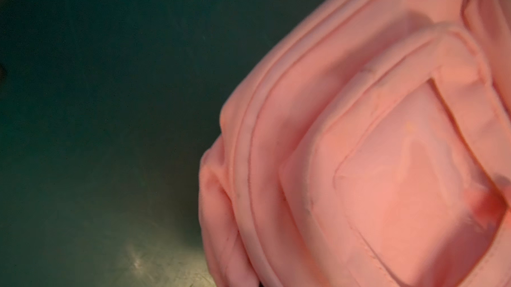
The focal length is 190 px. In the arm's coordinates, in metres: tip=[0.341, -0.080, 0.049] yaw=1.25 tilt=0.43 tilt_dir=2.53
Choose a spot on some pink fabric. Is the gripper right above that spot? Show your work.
Pink fabric: at (386, 169)
Where the gripper would land: (244, 274)
Gap right in the image ~ 0.073 m
Gap up in the image ~ 0.049 m
Image right, in the arm's axes = (cos(yaw), sin(yaw)) = (cos(1.25), sin(1.25)) = (0.315, 0.949)
Image up, in the arm's axes = (-sin(yaw), cos(yaw)) = (-0.949, 0.315)
Move = gap right * image right + gap up * image up = 0.073 * (0.315, 0.949) + 0.049 * (-0.949, 0.315) = (-0.024, 0.085) m
New position = tip + move = (0.341, -0.080) + (-0.024, 0.085) = (0.317, 0.005) m
Length of the move = sqrt((-0.024)**2 + 0.085**2) = 0.088 m
Lined up (within 0.02 m)? 0.088 >= 0.02, so no
